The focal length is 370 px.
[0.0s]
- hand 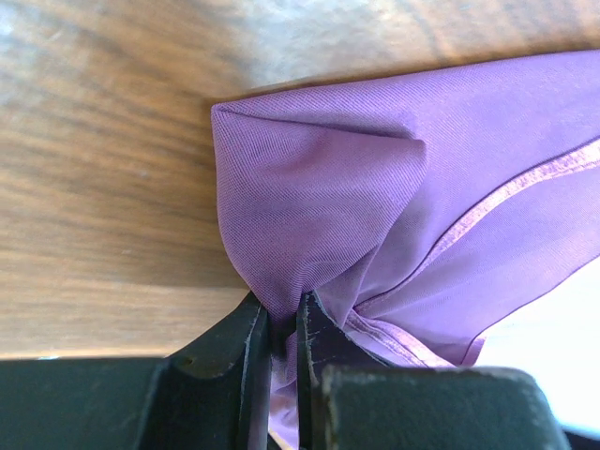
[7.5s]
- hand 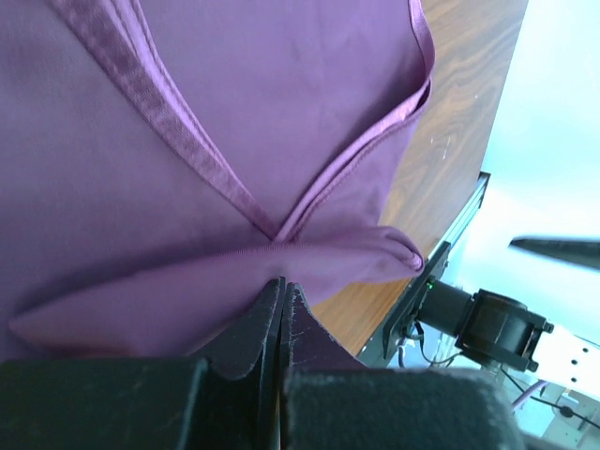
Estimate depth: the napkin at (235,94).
13.3 centimetres
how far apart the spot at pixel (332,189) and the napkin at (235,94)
8.8 centimetres
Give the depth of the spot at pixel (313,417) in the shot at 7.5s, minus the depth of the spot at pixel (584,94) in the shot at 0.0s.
-10.0 centimetres
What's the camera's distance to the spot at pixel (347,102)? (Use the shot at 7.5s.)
19.6 centimetres
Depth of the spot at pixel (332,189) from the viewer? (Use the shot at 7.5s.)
20.6 centimetres
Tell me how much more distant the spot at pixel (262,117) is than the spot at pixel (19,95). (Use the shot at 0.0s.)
2.1 centimetres
